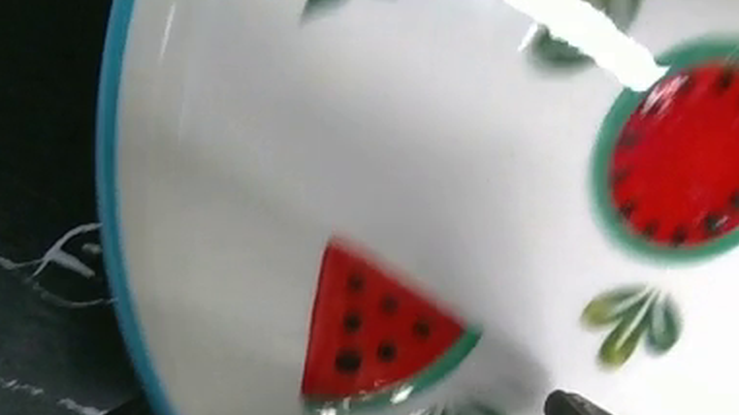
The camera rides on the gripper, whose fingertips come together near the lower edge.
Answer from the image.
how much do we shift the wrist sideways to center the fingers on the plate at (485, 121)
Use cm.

That's 2.1 centimetres to the right.

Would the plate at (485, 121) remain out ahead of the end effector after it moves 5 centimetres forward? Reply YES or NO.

NO

